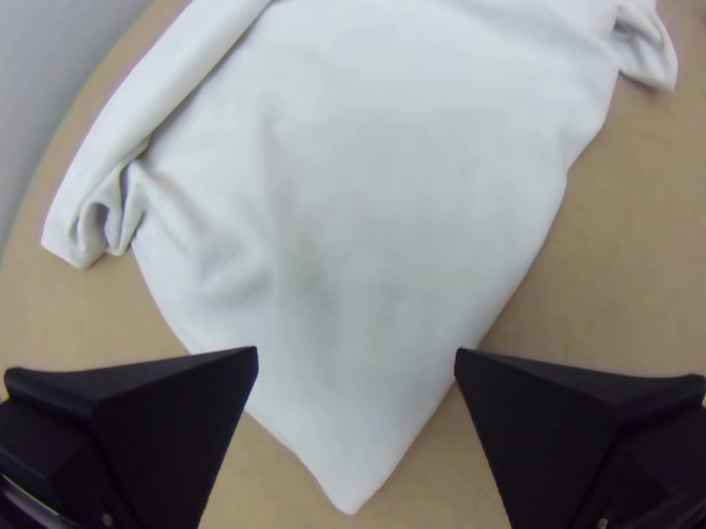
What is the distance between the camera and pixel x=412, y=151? 183 millimeters.
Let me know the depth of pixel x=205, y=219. 199 millimeters.
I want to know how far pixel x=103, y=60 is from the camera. 269 millimeters.
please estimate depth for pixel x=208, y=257 195 millimeters.
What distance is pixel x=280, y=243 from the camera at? 188 millimeters.
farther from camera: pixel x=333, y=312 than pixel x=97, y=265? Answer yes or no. No.
